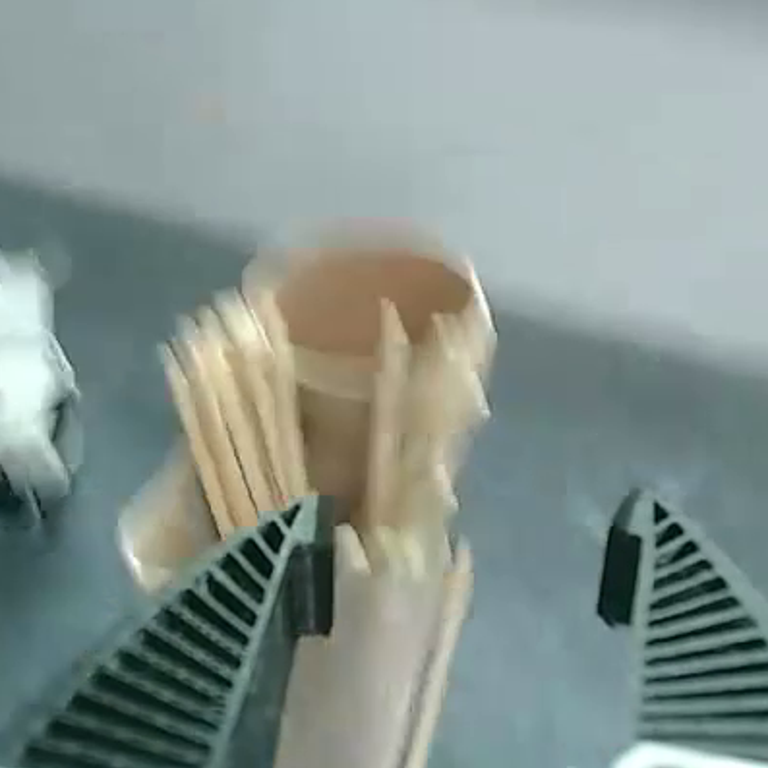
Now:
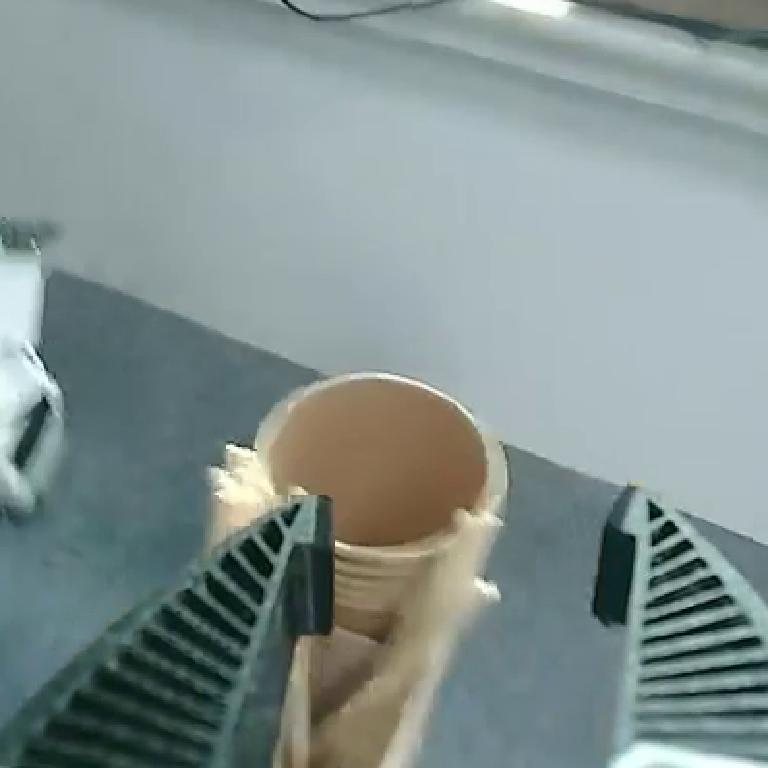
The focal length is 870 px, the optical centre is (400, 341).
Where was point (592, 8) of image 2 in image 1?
out of view
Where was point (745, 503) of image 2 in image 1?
[766, 326]
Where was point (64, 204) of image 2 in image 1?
[58, 128]
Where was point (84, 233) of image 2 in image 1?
[83, 155]
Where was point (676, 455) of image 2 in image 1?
[692, 289]
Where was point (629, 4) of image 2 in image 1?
out of view
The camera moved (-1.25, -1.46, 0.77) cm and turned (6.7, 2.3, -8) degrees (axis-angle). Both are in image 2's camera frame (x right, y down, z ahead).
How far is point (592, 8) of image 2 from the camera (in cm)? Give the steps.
Match in image 1: out of view, so can't triangulate
Depth ≈ 42.8 cm
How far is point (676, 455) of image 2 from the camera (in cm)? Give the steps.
Match in image 1: (692, 289)
Lens distortion: small
Corrected for the turn = (692, 289) rotated by (-6.7, -2.3, 8) degrees = (652, 429)
Parallax in y = 429 − 455 = -26 px
Pixels from centre = 429 − 341 = 88 px
Depth = (focal length × move down − pixels from centre × move ahead) / parallax = (870 × (-1.46) − 88 × 0.77) / (-26) = (-1270.2 − 67.76) / (-26) = -1337.96 / (-26) = 51.5 cm
